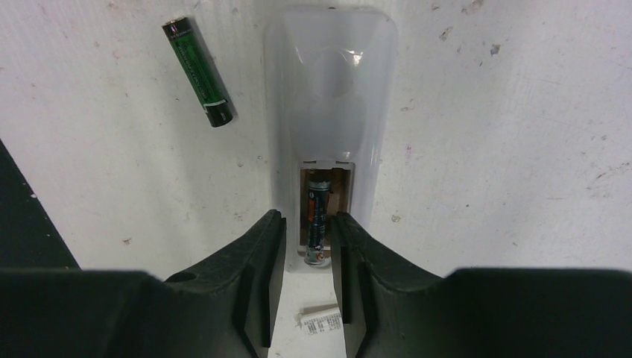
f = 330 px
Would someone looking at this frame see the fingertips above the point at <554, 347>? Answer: yes
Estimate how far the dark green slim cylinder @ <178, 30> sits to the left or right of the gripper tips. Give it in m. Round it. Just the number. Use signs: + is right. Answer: -0.05
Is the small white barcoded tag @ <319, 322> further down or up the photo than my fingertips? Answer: down
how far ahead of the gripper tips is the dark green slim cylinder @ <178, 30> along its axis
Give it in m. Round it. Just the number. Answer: 0.04
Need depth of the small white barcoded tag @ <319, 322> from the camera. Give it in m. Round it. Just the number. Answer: 0.22
